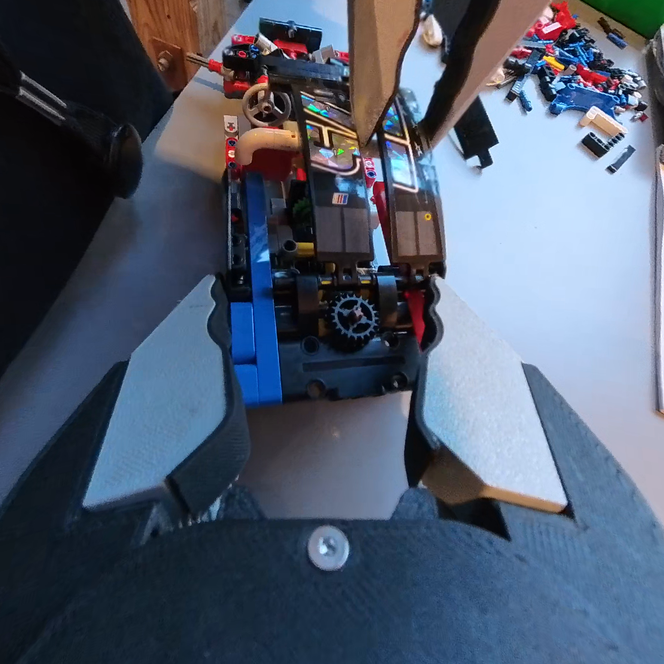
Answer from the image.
Input: Estimate depth: pixel [236, 285]. Tell me briefly.
Output: It's roughly 13.0 cm from the lens.
Input: What's the z-distance of pixel [191, 468] from the camera? Tell me briefly.
Output: Maybe 6.5 cm.
Input: Depth estimate for the black gear @ [351, 317], please. Tell me briefly.
Output: That's 12.9 cm.
